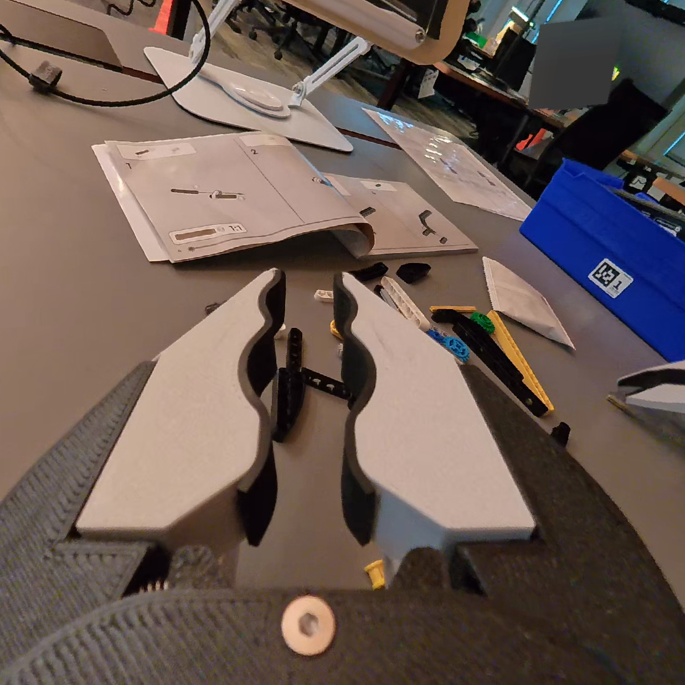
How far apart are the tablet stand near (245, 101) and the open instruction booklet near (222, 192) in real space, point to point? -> 248 millimetres
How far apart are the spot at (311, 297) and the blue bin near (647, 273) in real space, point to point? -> 427 millimetres
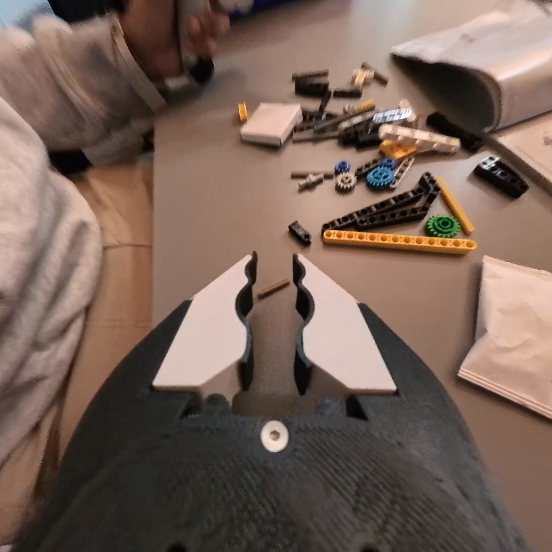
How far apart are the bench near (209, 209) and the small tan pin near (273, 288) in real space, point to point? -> 105 millimetres
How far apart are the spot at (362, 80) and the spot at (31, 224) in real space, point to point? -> 339 millimetres
